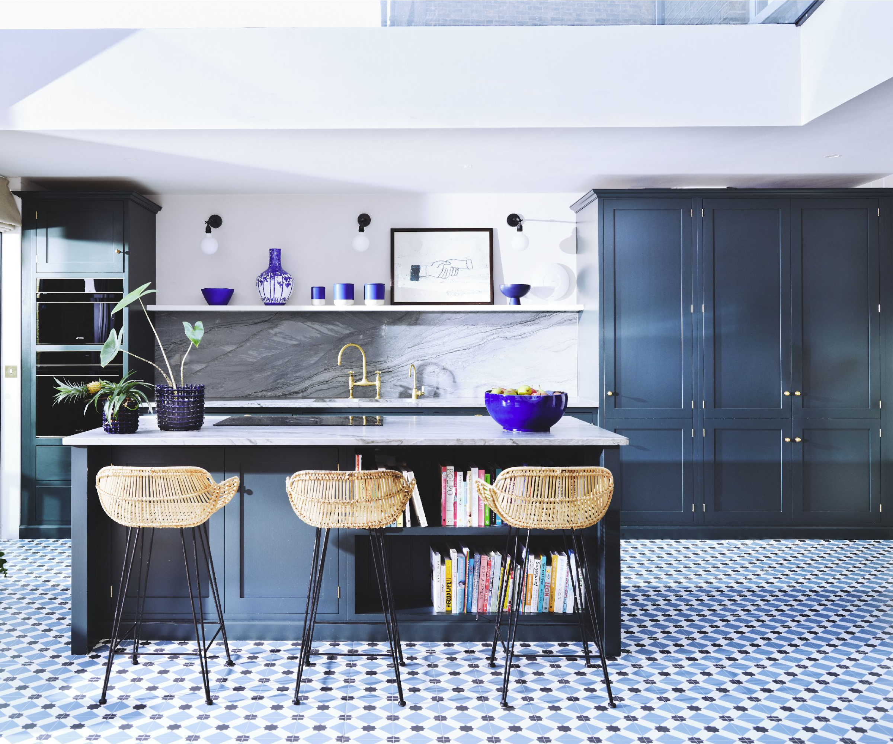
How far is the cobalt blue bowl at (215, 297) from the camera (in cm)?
501.6
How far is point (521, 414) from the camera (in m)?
2.90
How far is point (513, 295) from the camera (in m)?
5.06
